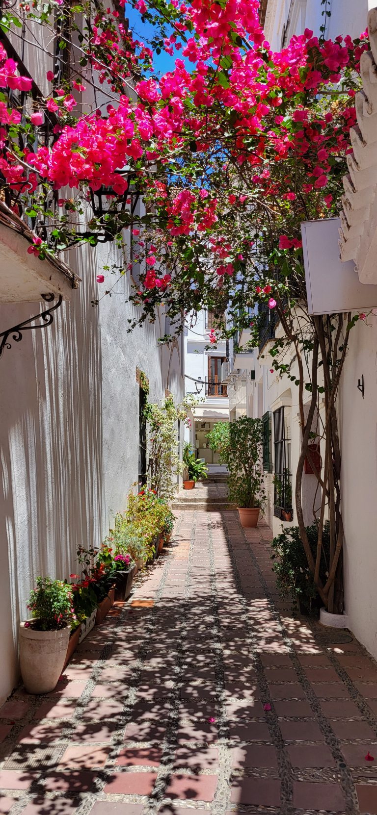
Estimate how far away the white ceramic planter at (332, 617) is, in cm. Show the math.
Edges: (319, 616), (348, 623)
True size ~ 27.8 cm
Size in the image = sqrt((348 - 319)**2 + (623 - 616)**2) = 30 px
Focal length ~ 600 px
Depth = focal length * true size / size in the image = 600 * 27.8 / 30 = 556.0 cm
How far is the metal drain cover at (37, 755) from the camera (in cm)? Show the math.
Edges: (0, 765), (67, 746)
True size ~ 37.0 cm
Size in the image = sqrt((67 - 0)**2 + (765 - 746)**2) = 70 px
Depth = focal length * true size / size in the image = 600 * 37.0 / 70 = 317.1 cm
